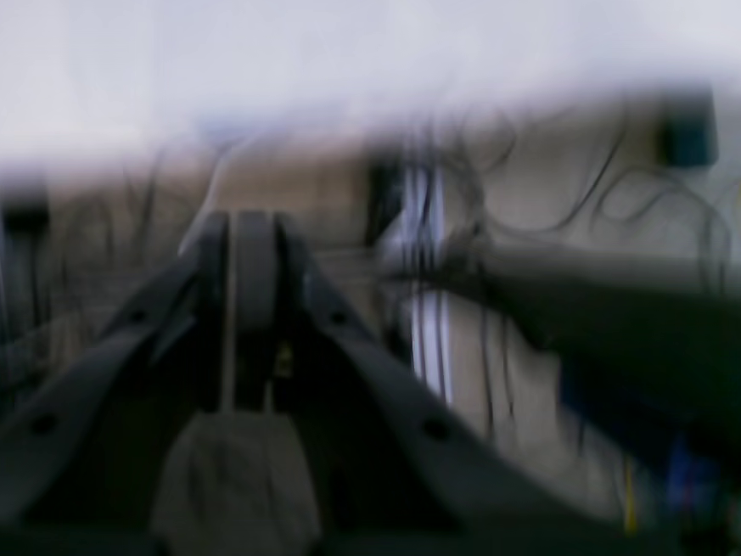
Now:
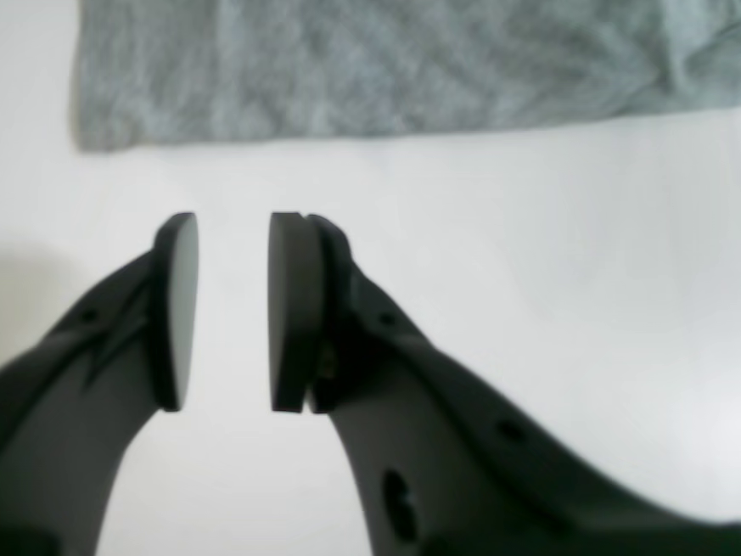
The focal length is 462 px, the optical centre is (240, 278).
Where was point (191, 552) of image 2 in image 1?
[75, 125]
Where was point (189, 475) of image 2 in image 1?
[64, 21]
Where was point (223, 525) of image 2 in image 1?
[115, 80]
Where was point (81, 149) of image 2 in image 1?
out of view
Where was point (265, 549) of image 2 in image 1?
[174, 101]
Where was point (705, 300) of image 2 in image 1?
out of view
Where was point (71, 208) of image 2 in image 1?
out of view
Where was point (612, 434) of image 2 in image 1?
out of view
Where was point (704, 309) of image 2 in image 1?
out of view
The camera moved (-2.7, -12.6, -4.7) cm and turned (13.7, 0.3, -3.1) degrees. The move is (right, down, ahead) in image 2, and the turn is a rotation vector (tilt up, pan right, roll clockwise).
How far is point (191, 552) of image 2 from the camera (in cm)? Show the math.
In image 1: (75, 125)
Lens distortion: small
Without the rotation = (75, 125) rotated by (-13.7, -0.3, 3.1) degrees = (86, 232)
Disparity in y = 232 − 552 = -320 px
Pixels from centre = 232 − 278 = -46 px
Depth = (focal length × move down − pixels from centre × move ahead) ÷ disparity = (462 × (-12.6) − (-46) × (-4.7)) ÷ (-320) = (-5821.2 − 216.2) ÷ (-320) = -6037.4 ÷ (-320) = 18.9 cm
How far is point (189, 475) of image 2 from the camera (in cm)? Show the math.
In image 1: (64, 21)
Lens distortion: small
Without the rotation = (64, 21) rotated by (-13.7, -0.3, 3.1) degrees = (88, 143)
Disparity in y = 143 − 475 = -332 px
Pixels from centre = 143 − 278 = -135 px
Depth = (focal length × move down − pixels from centre × move ahead) ÷ disparity = (462 × (-12.6) − (-135) × (-4.7)) ÷ (-332) = (-5821.2 − 634.5) ÷ (-332) = -6455.7 ÷ (-332) = 19.4 cm
